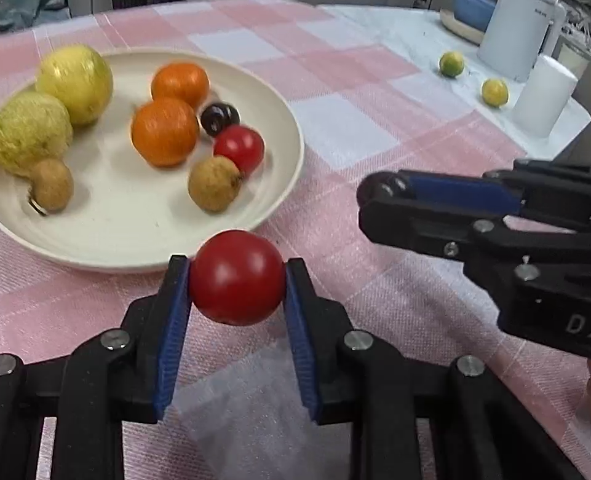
Q: Identify whichever of the surface at column 465, row 94 and the surface at column 161, row 108 lies farther from the camera.
A: surface at column 465, row 94
Q: Identify whichever of the surface at column 533, row 269 and the surface at column 551, row 71 lies farther from the camera.
A: surface at column 551, row 71
Q: Identify whichever of the surface at column 305, row 52 and the surface at column 542, row 268 lies farther from the camera.
A: surface at column 305, row 52
